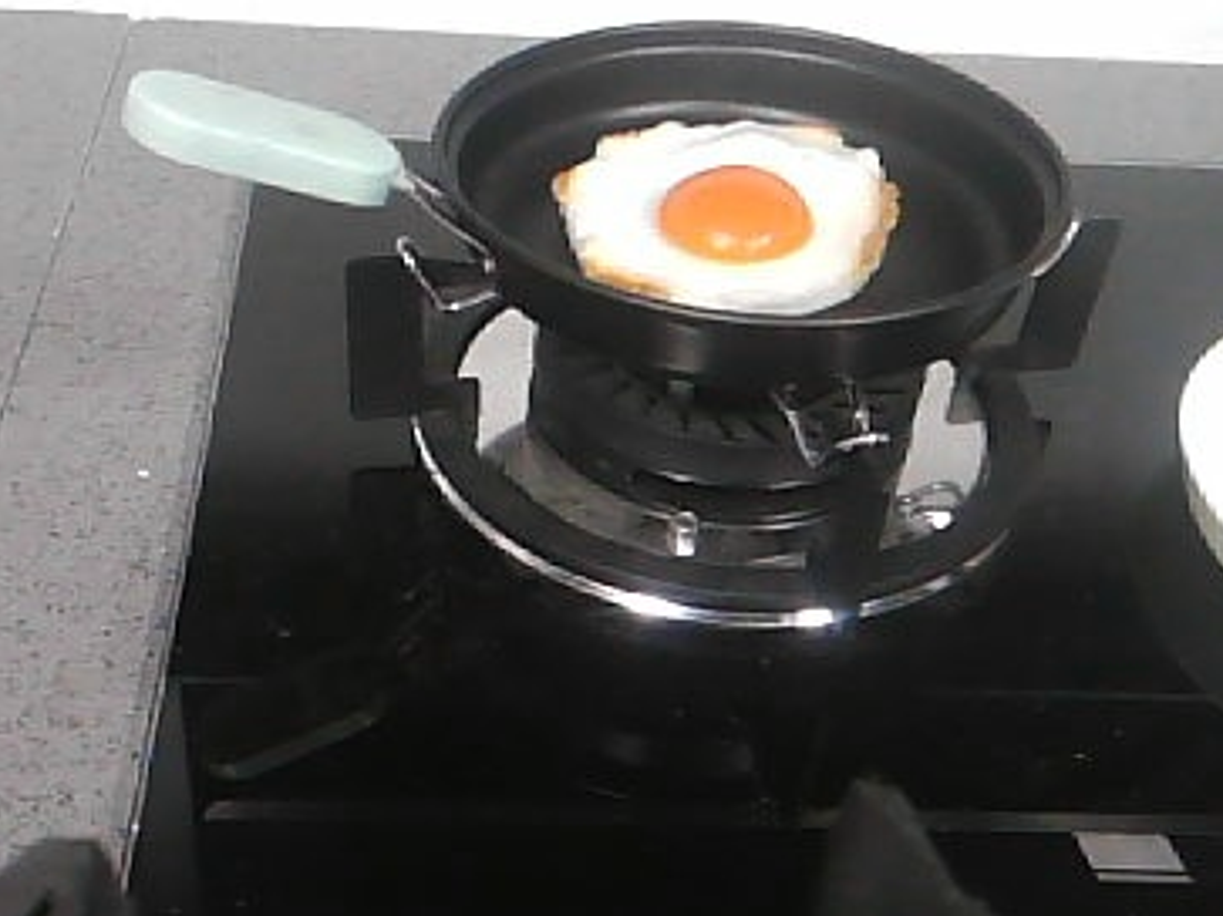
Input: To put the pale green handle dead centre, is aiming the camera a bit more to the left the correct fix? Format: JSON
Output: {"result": "yes"}
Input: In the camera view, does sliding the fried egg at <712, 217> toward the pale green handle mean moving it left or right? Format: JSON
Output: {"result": "left"}
